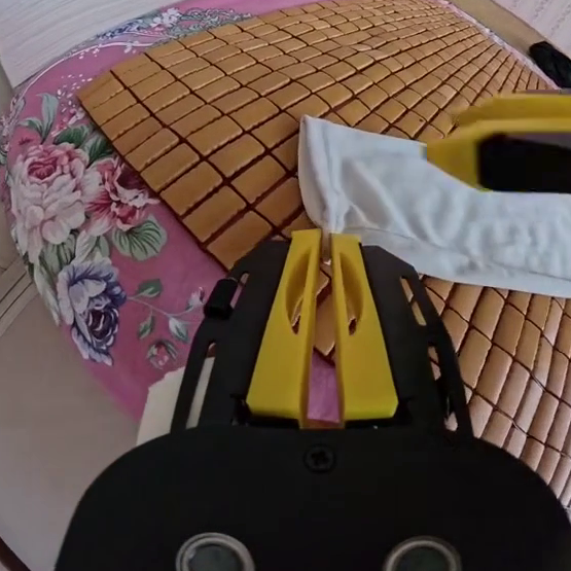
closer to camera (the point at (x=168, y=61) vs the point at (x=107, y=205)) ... the point at (x=107, y=205)
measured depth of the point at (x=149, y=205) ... 7.5 inches
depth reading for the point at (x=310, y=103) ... 9.1 inches
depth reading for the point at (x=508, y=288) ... 7.8 inches
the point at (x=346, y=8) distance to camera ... 12.9 inches
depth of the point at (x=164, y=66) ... 8.9 inches
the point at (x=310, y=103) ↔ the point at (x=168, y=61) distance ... 6.3 inches
